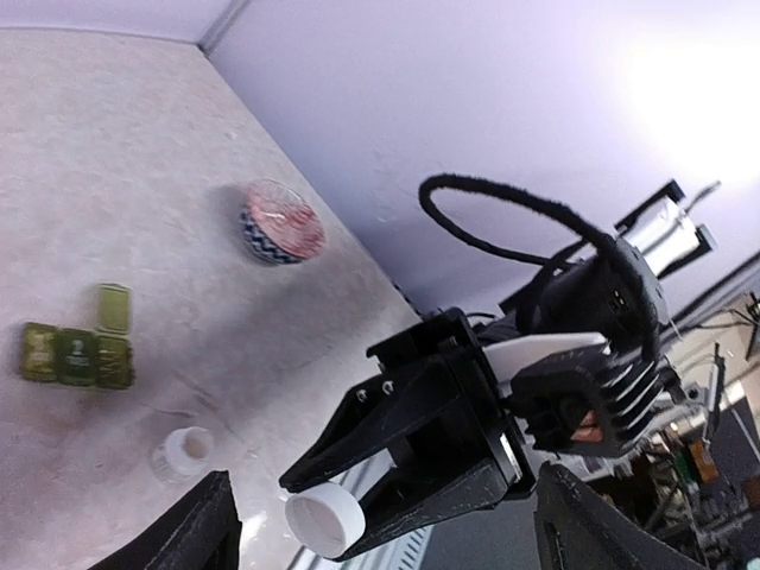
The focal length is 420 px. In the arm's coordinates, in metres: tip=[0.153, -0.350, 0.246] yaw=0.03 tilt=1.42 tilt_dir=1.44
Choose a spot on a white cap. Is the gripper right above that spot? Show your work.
White cap: at (325, 517)
Where the gripper would land: (131, 565)
Error right in the image ≈ 0.018 m
Error up in the image ≈ 0.009 m
Image right, in the arm's axes = (cos(yaw), sin(yaw)) = (cos(0.03), sin(0.03)) = (1.000, 0.030)
Image up, in the arm's axes = (-sin(yaw), cos(yaw)) = (-0.030, 1.000)
Move = error right × image right + error up × image up = 0.018 × (1.000, 0.030) + 0.009 × (-0.030, 1.000) = (0.018, 0.010) m
Goal = tip + move = (0.153, -0.350) + (0.018, 0.010) = (0.171, -0.340) m
Length of the move = √(0.018² + 0.010²) = 0.021 m
Lined up (within 0.02 m)? 0.021 ≥ 0.02, so no
